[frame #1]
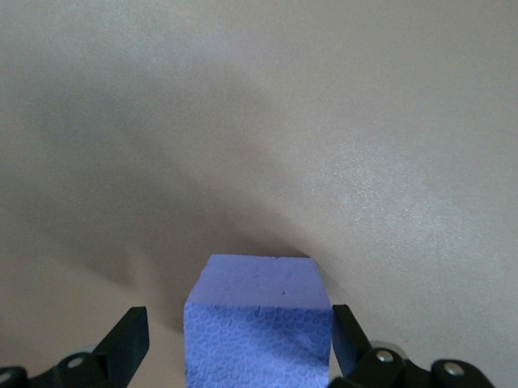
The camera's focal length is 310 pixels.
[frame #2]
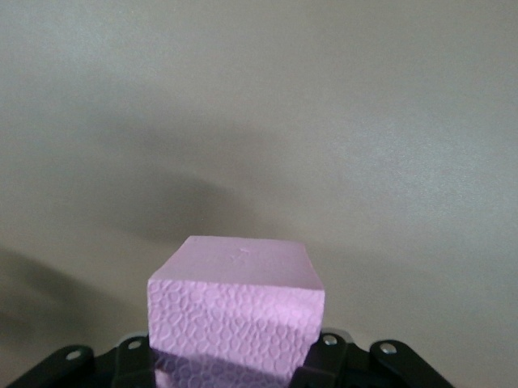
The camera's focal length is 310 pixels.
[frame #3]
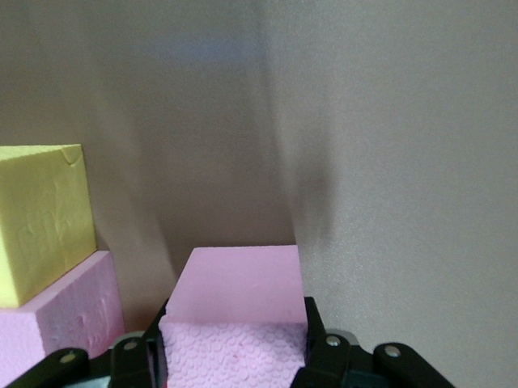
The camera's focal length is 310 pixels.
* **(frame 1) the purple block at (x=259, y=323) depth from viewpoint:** 126mm
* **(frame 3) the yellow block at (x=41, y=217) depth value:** 144mm
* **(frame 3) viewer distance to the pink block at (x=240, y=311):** 123mm
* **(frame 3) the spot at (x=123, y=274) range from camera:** 194mm
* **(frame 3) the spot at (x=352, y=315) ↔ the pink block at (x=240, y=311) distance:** 98mm
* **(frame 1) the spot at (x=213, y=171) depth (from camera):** 173mm
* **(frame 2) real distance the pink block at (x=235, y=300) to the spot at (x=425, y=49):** 263mm
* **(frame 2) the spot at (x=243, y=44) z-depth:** 270mm
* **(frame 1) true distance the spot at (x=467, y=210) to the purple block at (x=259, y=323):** 134mm
